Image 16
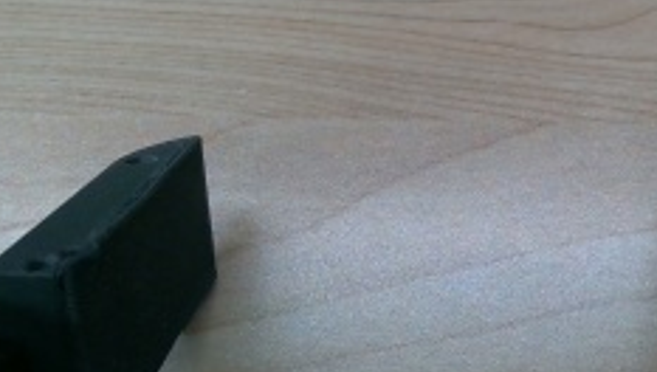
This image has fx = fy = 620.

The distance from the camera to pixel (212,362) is 10.0cm.
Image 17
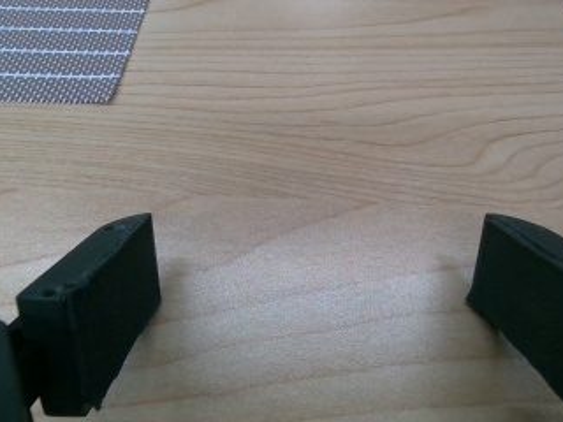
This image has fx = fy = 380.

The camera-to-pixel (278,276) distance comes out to 10.3cm.
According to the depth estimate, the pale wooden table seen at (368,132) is 12.6cm from the camera.
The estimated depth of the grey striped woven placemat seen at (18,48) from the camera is 14.6cm.
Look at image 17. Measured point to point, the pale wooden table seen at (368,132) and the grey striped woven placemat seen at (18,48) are 13.6cm apart.
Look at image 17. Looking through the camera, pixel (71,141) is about 12.5cm away.
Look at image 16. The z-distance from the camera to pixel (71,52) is 12.7cm.
